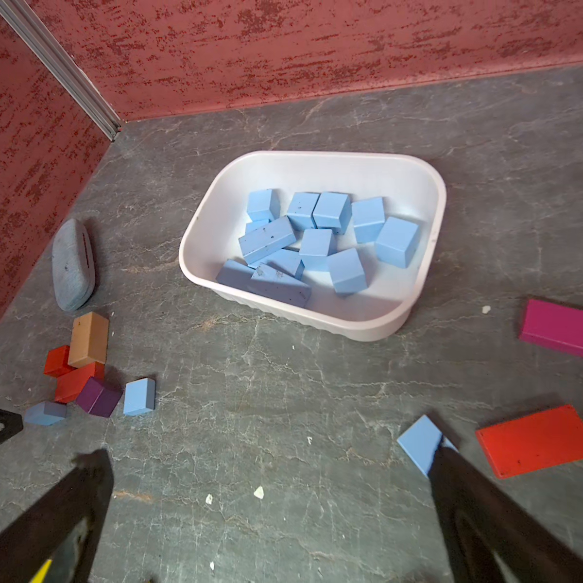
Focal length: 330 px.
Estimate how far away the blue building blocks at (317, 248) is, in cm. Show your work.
Real size ~ 4.0 cm
Opposite edges: (317, 229), (317, 270)
Size in pixels = 270 - 229 = 41 px
Distance = focal length * real size / size in pixels = 330 * 4.0 / 41 = 32.2 cm
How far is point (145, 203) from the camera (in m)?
0.528
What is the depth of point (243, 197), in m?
0.411
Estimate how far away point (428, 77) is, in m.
0.427
